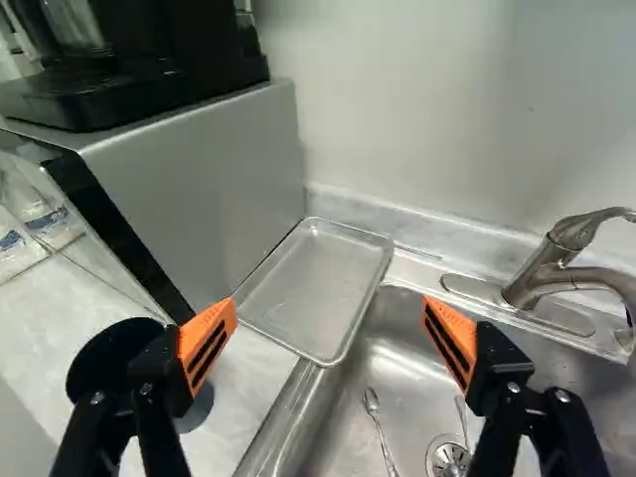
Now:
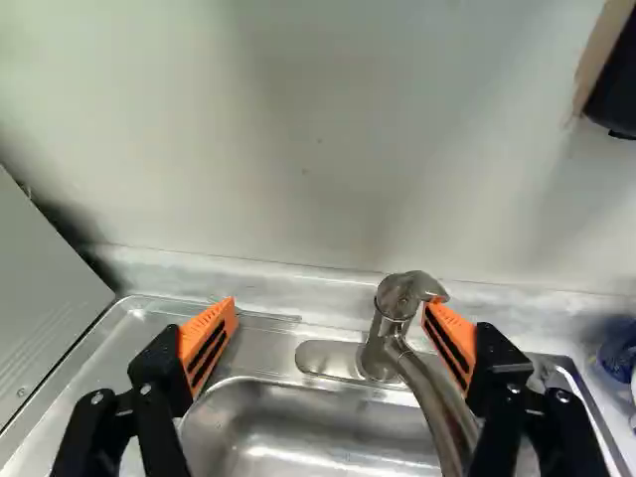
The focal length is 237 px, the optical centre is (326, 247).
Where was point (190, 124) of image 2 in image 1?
[429, 90]
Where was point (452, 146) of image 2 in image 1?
out of view
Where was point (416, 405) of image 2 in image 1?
[546, 335]
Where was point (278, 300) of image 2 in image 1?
[426, 240]
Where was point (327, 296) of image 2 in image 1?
[472, 243]
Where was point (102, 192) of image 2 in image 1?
[328, 136]
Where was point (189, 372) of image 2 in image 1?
on the gripper
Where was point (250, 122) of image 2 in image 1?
[479, 92]
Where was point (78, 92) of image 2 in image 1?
[357, 61]
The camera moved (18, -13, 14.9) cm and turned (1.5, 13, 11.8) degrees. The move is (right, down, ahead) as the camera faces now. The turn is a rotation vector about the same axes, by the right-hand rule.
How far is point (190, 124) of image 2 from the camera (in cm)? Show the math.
Same point in image 1: (429, 90)
Lens distortion: small
Corrected for the turn = (429, 90) rotated by (-1.5, -13, -11.8) degrees = (339, 96)
Disparity in x = 339 - 190 = 149 px
Pixels from centre = 339 - 326 = 13 px
Depth = (focal length * move right - pixels from centre * move ahead) / disparity = (237 * 18 - 13 * 14.9) / 149 = (4266 - 193.7) / 149 = 4072.3 / 149 = 27.3 cm
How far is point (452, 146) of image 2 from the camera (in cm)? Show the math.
Same point in image 1: out of view, so can't triangulate
Depth by eye: about 24.5 cm
